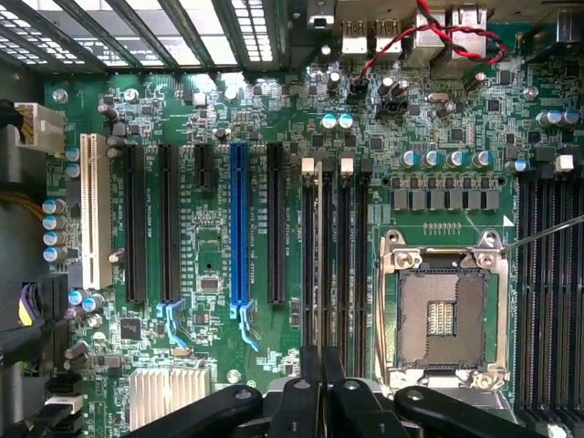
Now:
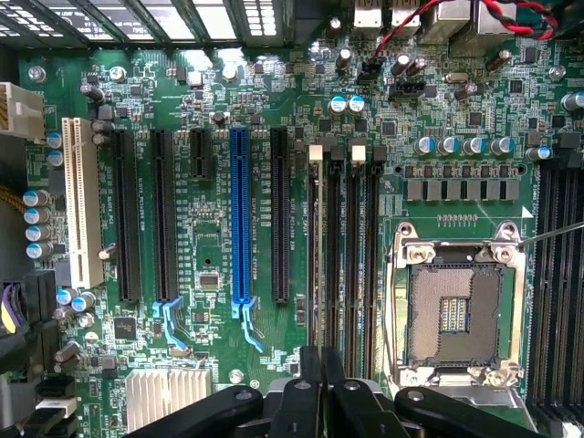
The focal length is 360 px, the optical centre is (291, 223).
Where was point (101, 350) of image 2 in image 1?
[108, 350]
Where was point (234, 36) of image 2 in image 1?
[235, 62]
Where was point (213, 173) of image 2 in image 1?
[215, 184]
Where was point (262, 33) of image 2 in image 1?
[260, 59]
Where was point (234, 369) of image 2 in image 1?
[232, 369]
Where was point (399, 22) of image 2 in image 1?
[382, 48]
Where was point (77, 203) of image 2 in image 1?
[90, 210]
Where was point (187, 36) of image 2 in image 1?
[193, 62]
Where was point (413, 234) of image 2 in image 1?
[401, 241]
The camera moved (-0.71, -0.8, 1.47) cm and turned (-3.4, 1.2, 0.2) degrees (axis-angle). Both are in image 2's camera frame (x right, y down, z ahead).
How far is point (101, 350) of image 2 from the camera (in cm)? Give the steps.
Match in image 1: (108, 350)
Lens distortion: small
Without the rotation = (108, 350) rotated by (3.4, -1.2, -0.2) degrees = (102, 328)
Disparity in y = 328 - 350 = -22 px
Pixels from centre = 328 - 223 = 105 px
Depth = (focal length * move down - pixels from centre * move ahead) / disparity = (360 * (-0.8) - 105 * 1.47) / (-22) = (-288 - 154.35) / (-22) = -442.35 / (-22) = 20.1 cm
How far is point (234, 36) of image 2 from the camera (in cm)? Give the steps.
Match in image 1: (235, 62)
Lens distortion: small
Without the rotation = (235, 62) rotated by (3.4, -1.2, -0.2) degrees = (225, 35)
Disparity in x = 225 - 234 = -9 px, too small to triangulate
Depth by eye ~ 17.5 cm
